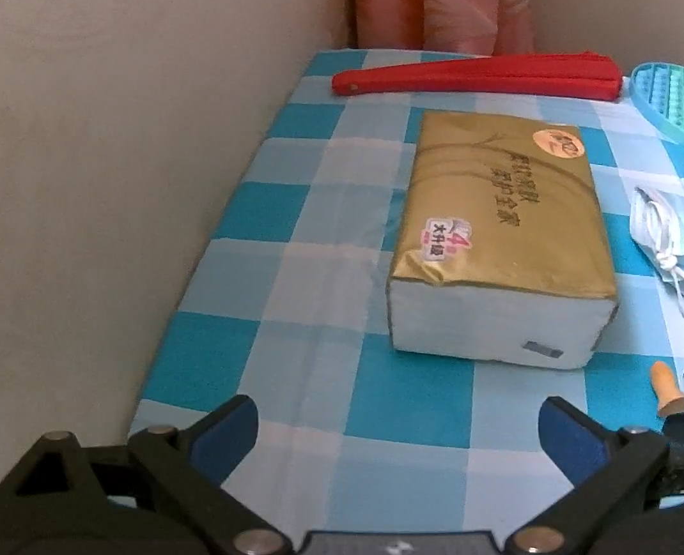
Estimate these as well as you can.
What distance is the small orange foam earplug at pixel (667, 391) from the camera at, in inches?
7.4 in from the camera.
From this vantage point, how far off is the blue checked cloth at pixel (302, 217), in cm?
The camera is 30.6 cm from the blue checked cloth at pixel (302, 217).
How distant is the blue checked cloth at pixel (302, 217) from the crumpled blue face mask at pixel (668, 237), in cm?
I'd say 22.4 cm.
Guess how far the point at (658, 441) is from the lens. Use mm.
The camera is 75 mm from the point at (658, 441).
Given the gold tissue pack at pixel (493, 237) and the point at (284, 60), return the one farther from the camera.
Farther: the point at (284, 60)
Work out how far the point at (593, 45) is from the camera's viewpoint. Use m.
Looks like 0.975 m.
